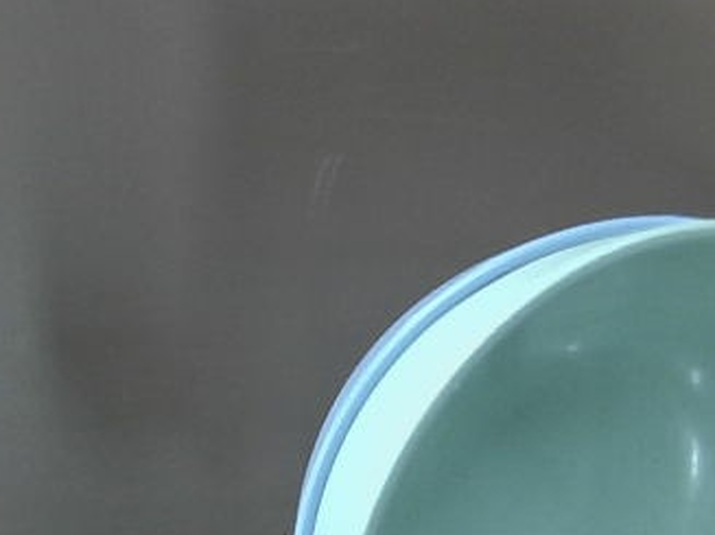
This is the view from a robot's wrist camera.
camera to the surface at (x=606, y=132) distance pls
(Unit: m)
I'd say 0.247 metres.
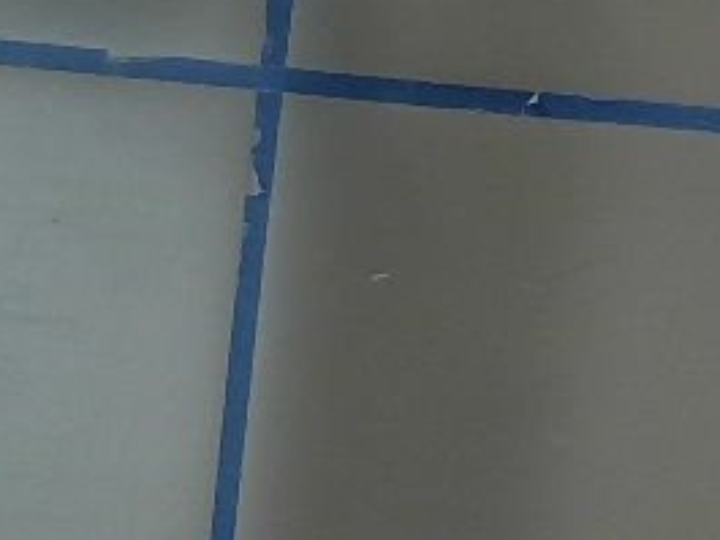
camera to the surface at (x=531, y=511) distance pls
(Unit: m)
I'd say 0.533 metres.
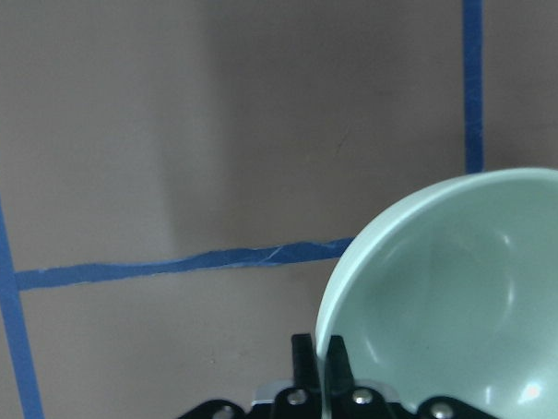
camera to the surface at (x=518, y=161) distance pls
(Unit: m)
I'd say 0.223 metres.
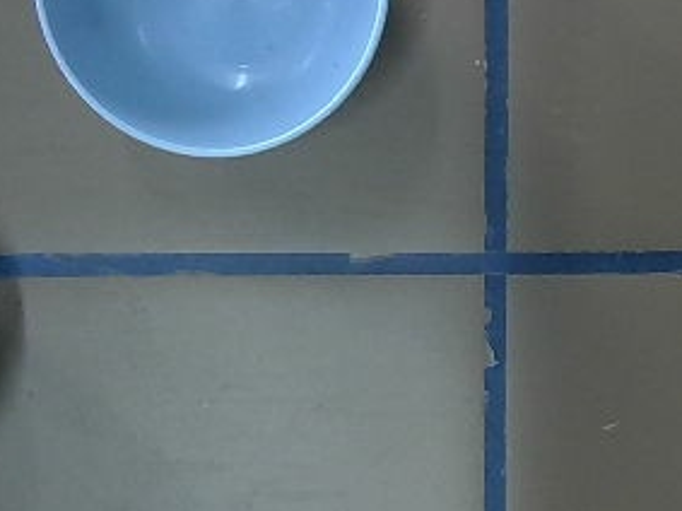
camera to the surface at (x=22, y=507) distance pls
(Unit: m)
I'd say 0.522 metres.
